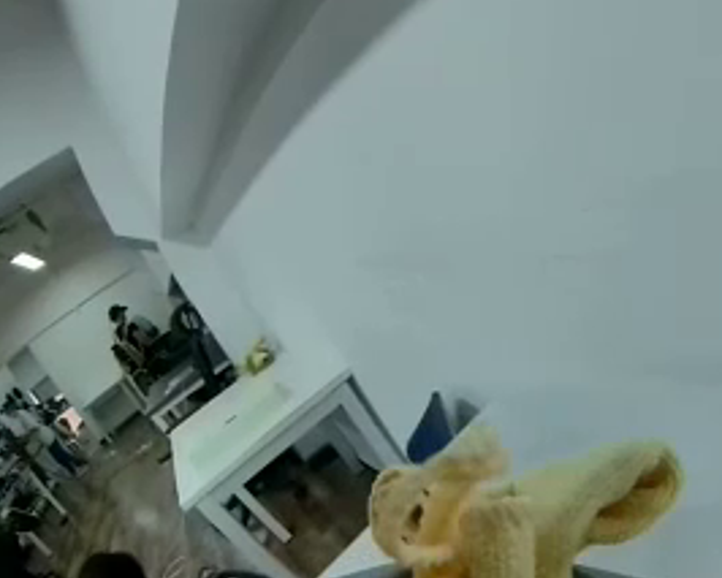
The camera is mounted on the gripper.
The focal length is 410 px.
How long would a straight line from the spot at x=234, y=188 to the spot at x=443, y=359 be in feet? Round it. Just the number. 3
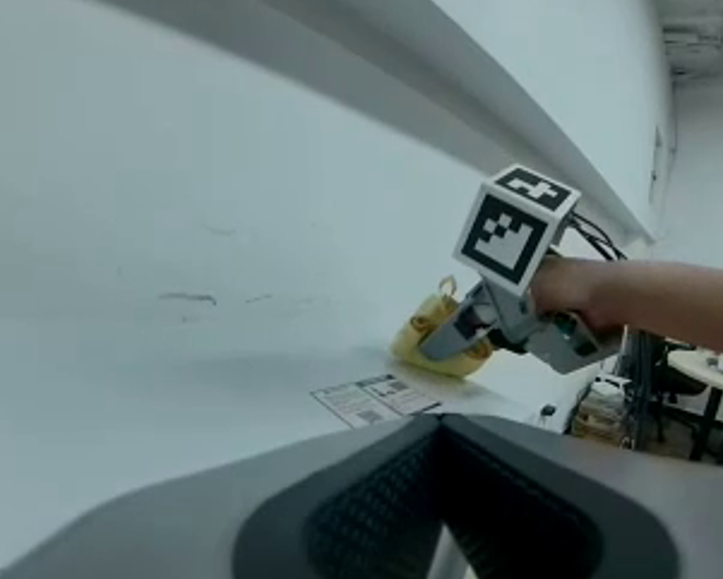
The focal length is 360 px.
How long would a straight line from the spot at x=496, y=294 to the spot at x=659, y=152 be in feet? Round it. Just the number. 10
